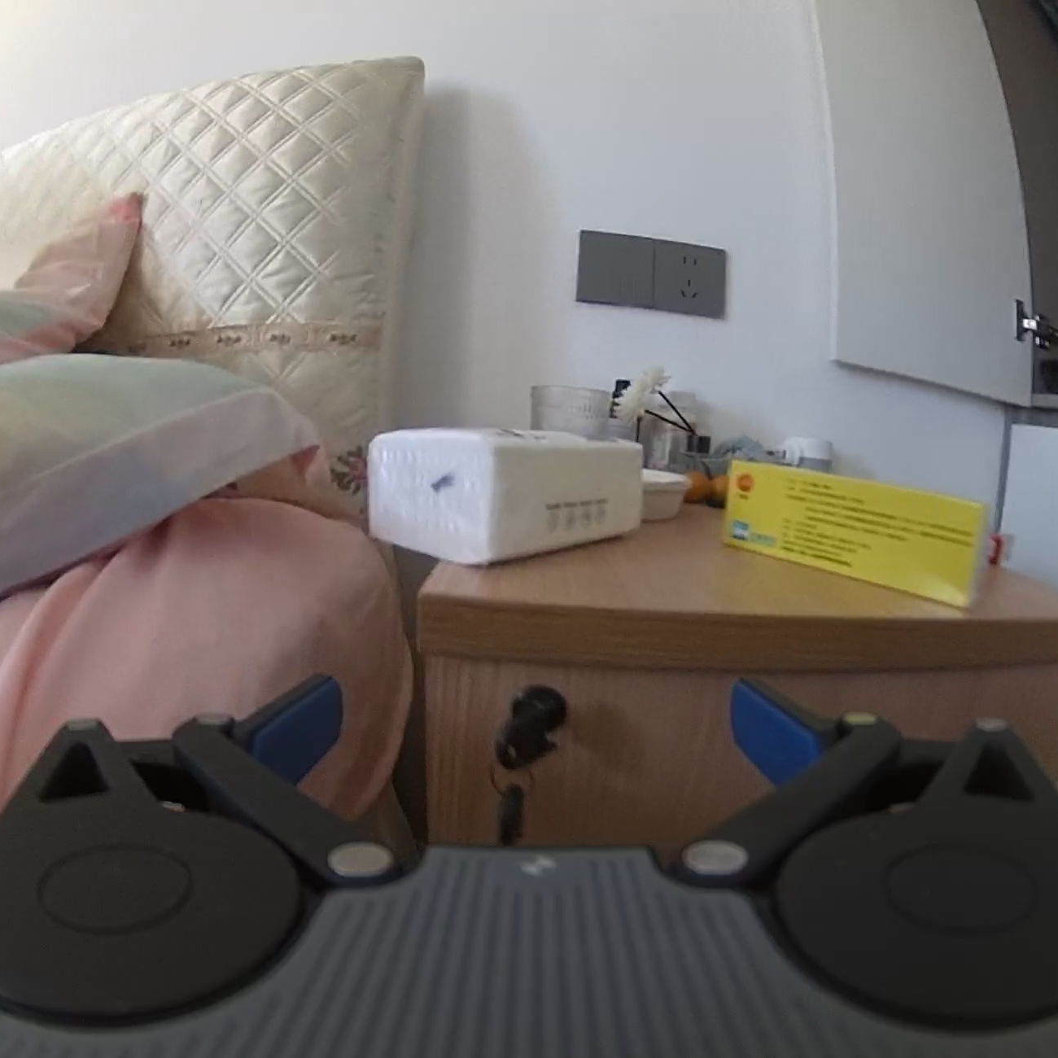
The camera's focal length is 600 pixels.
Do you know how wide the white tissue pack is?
57 mm.
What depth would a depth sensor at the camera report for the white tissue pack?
261 mm.
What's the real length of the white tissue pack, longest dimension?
157 mm.
